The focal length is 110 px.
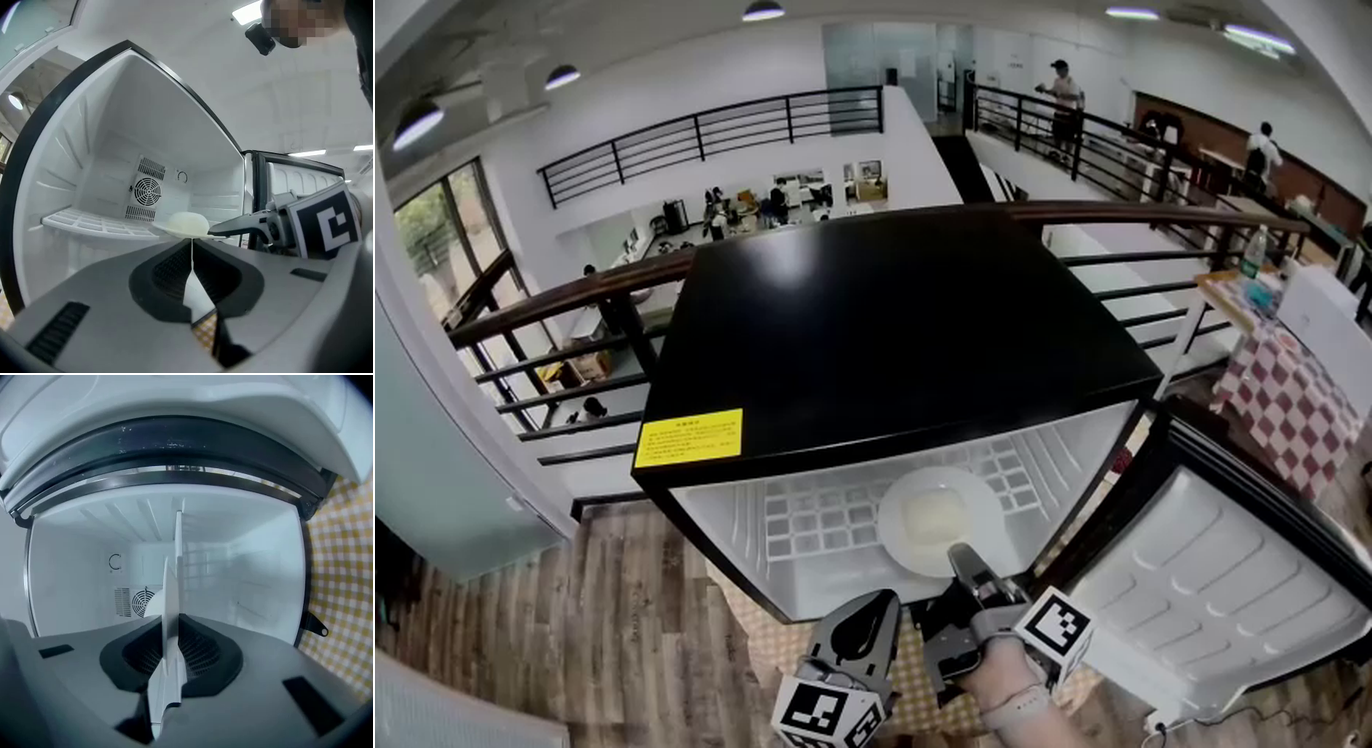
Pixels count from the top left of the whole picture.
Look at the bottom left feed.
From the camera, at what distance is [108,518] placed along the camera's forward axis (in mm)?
124

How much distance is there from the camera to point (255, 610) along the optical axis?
20.5 cm

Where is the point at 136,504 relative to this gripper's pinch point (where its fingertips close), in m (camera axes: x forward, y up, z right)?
(0.002, 0.118, -0.035)

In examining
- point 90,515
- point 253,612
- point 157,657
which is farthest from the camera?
point 253,612

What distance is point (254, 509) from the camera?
12.8cm

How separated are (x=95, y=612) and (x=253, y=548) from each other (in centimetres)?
40.1

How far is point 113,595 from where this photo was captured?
26.4 cm

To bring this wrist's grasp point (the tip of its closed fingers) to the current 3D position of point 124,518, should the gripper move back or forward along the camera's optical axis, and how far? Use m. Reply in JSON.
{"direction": "forward", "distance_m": 0.027}

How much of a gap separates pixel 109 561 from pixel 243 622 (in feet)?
1.27

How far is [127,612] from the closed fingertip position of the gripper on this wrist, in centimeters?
23.5

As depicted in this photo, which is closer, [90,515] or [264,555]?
[90,515]

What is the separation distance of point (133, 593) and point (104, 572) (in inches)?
4.10

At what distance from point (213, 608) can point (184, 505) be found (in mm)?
279

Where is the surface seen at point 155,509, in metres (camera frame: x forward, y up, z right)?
(0.123, 0.064, -0.037)

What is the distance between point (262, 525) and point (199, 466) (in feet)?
0.54

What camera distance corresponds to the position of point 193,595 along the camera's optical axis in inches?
11.63

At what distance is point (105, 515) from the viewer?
0.12 m

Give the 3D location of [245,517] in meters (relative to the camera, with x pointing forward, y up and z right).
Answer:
(0.151, 0.065, 0.089)

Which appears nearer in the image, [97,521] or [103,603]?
[97,521]

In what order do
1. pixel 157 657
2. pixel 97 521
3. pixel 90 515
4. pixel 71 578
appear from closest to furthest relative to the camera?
pixel 157 657 < pixel 90 515 < pixel 97 521 < pixel 71 578

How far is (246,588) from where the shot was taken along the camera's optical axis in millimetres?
240

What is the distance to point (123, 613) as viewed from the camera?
0.27 metres

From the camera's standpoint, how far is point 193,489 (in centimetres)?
9.8

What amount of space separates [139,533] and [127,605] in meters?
0.20

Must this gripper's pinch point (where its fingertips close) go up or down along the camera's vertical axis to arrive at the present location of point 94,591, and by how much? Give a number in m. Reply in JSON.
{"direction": "down", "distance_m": 0.023}

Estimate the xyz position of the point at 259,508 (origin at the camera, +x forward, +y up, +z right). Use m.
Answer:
(0.125, 0.068, 0.097)

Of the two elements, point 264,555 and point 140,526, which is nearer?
point 140,526
